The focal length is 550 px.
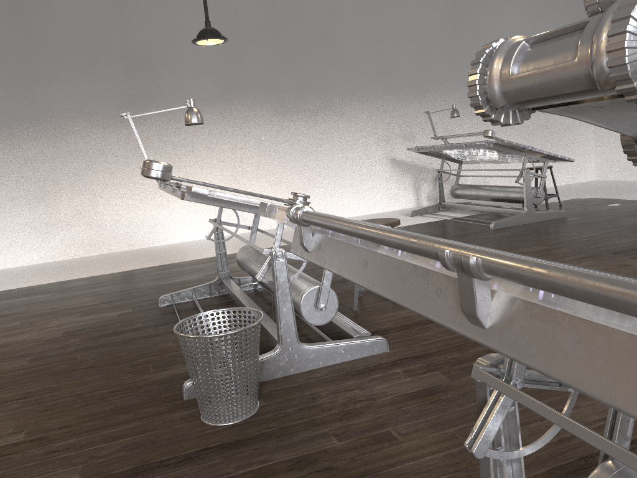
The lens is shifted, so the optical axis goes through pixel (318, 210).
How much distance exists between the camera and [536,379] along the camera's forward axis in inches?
41.0

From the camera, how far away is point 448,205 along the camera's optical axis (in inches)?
286

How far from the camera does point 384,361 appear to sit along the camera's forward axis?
2554 mm

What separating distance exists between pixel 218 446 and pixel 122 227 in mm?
5525

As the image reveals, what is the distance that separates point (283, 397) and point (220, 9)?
612cm

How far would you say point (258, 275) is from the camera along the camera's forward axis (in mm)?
2493

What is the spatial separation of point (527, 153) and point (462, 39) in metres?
3.29

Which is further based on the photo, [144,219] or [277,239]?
[144,219]

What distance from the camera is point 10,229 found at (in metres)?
6.59

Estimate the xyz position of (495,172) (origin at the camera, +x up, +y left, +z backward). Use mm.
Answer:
(601, -2838, -8833)

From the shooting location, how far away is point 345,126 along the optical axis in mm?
7922

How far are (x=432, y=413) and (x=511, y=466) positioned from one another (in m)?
0.98

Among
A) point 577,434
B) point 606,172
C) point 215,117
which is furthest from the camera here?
point 606,172

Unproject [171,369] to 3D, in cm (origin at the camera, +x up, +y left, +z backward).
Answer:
(-79, 73, -273)

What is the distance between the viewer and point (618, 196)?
7239 millimetres

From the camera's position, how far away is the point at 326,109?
7.81 m

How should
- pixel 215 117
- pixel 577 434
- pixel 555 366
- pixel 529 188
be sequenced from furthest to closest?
pixel 215 117
pixel 529 188
pixel 577 434
pixel 555 366

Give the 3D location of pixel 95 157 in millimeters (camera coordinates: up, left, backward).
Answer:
(651, 2770, -6842)

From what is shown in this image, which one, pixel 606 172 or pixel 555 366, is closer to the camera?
pixel 555 366

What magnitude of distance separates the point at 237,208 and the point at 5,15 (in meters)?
5.63

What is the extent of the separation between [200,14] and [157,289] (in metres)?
4.12

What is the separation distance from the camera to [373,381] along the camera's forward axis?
7.71 ft

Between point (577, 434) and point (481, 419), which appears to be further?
point (481, 419)
